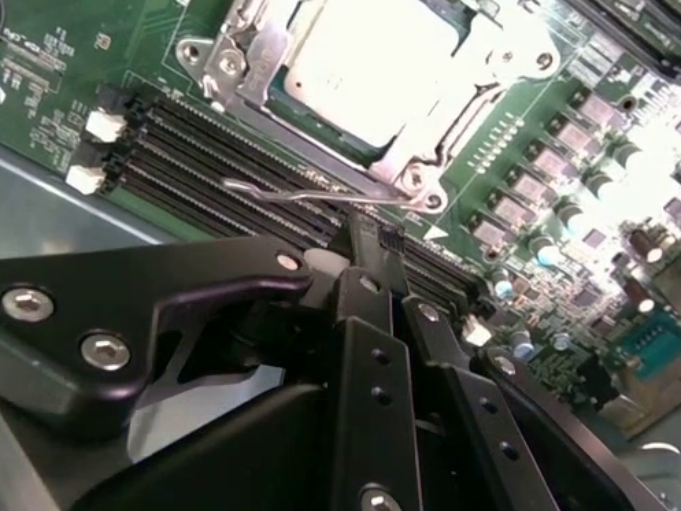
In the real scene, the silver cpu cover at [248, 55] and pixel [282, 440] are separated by thirteen centimetres, point to point.
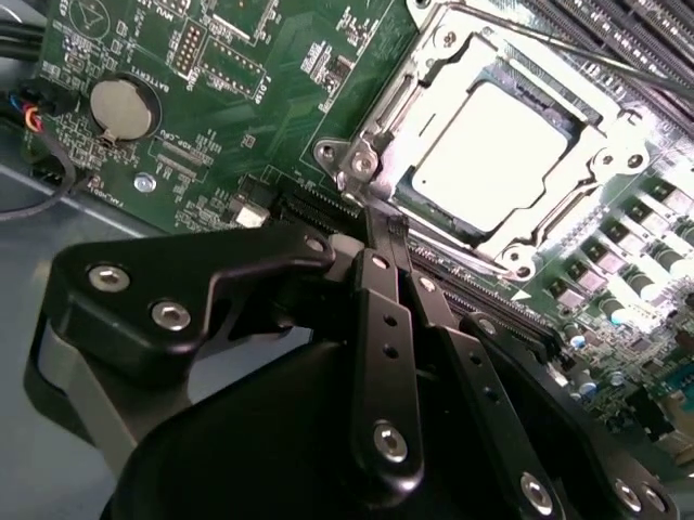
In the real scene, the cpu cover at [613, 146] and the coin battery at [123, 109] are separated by seventeen centimetres, point to point.
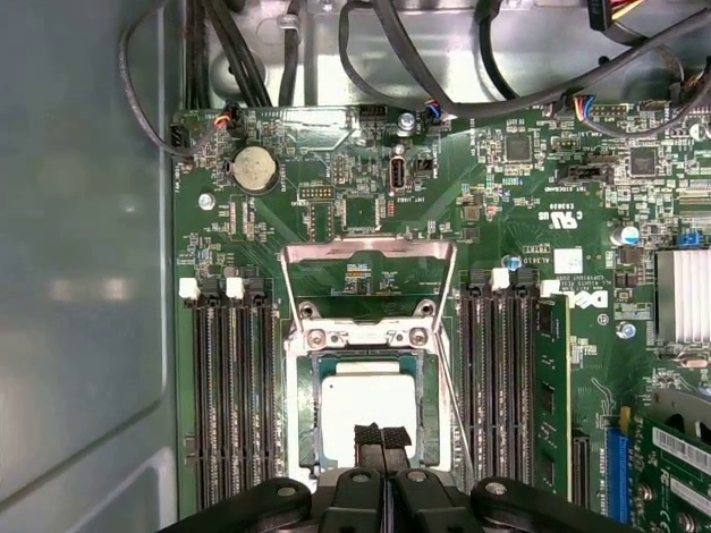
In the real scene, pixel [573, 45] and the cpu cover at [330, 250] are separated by sixteen centimetres, point to point.
